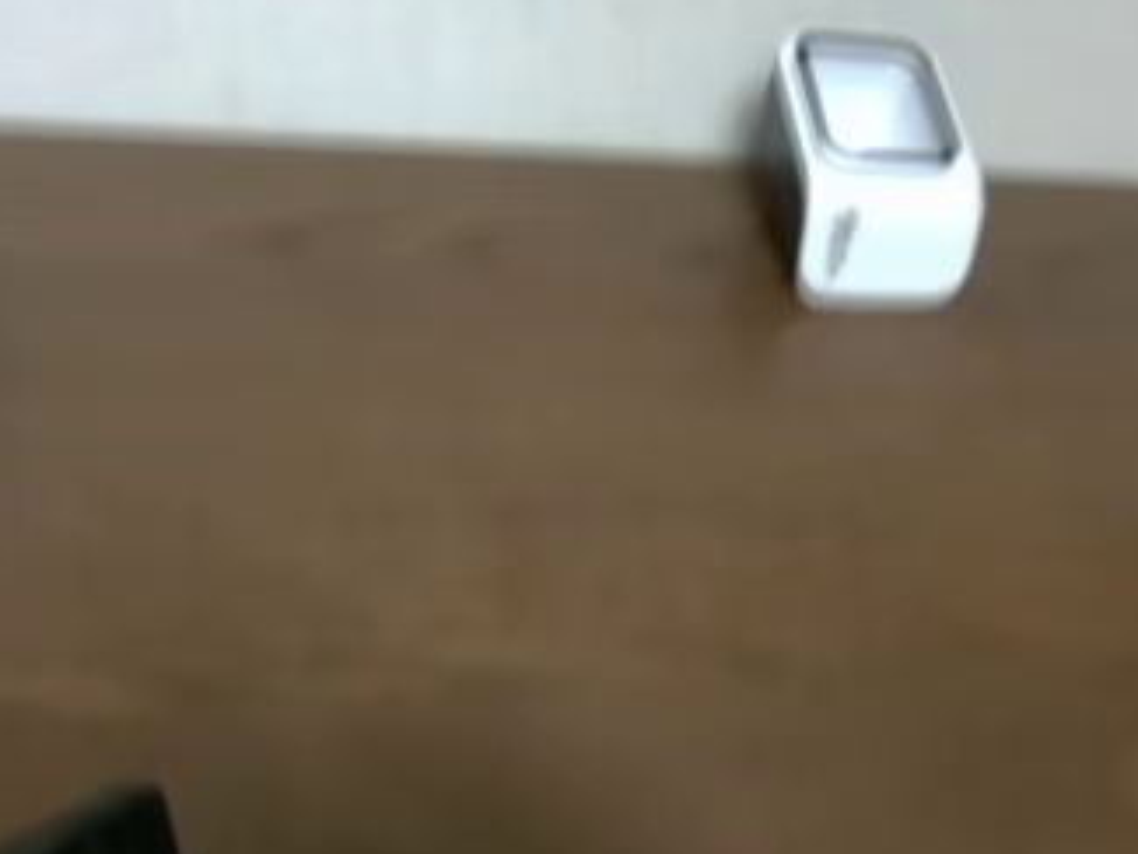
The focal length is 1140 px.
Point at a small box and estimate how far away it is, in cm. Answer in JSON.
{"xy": [866, 155], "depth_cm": 50.0}
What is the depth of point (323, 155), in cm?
56.6
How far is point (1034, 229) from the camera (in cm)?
62.5
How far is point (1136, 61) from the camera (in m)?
0.64
